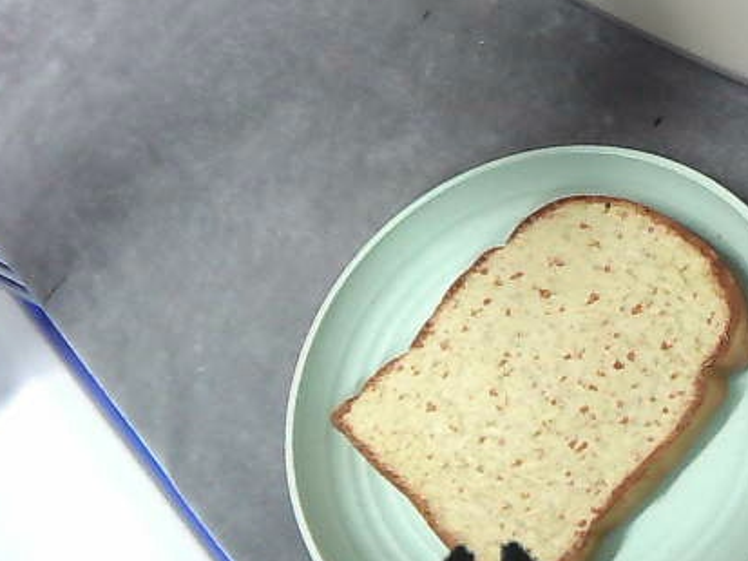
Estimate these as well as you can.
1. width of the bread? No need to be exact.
~14 centimetres
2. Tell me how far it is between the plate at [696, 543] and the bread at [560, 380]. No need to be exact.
~7 centimetres
